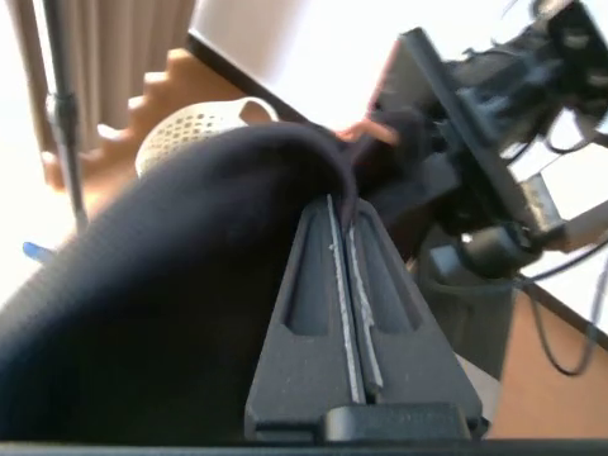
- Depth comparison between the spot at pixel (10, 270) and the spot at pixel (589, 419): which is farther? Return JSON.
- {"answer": "spot at pixel (589, 419)"}
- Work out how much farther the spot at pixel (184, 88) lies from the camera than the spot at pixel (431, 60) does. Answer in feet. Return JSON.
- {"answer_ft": 4.4}
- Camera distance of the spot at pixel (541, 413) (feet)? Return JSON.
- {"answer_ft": 5.2}
